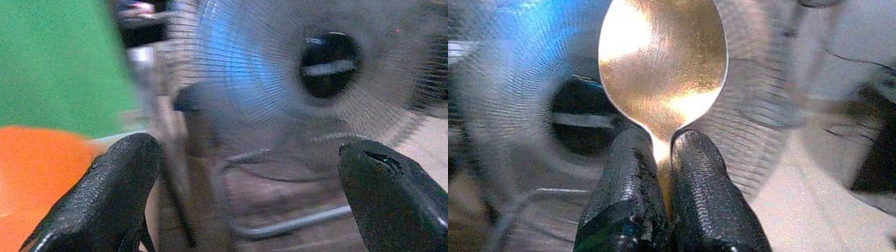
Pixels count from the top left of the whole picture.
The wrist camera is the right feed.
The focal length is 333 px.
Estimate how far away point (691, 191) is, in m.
0.067
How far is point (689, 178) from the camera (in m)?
0.071
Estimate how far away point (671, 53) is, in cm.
11.4
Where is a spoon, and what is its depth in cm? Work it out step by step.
Position in the image: (663, 49)
Opposite edges: (599, 59), (712, 104)
Size in the image = √((712 − 599)² + (104 − 59)²) = 122 px
Physical size ≈ 4.1 cm
Depth = focal length × physical size / size in the image = 333 × 4.1 / 122 = 11.2 cm
